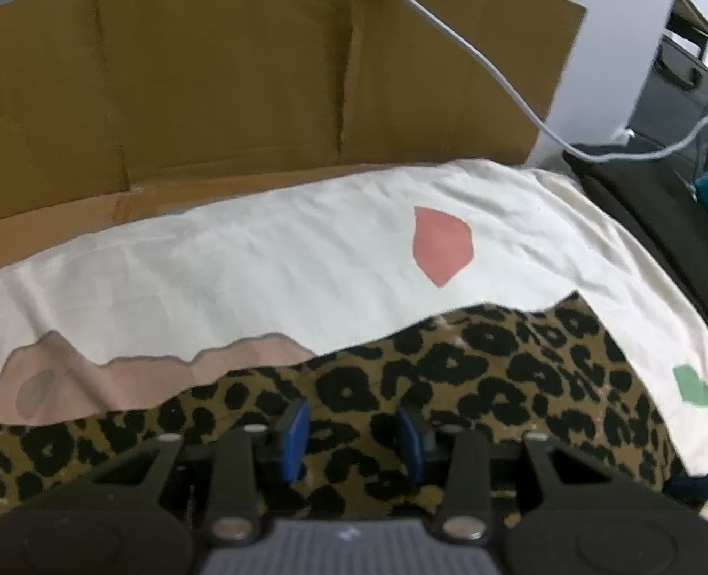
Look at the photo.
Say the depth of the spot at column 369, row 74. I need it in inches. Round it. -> About 13in.
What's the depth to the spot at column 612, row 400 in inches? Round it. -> About 8in.
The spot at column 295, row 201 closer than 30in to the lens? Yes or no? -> Yes.
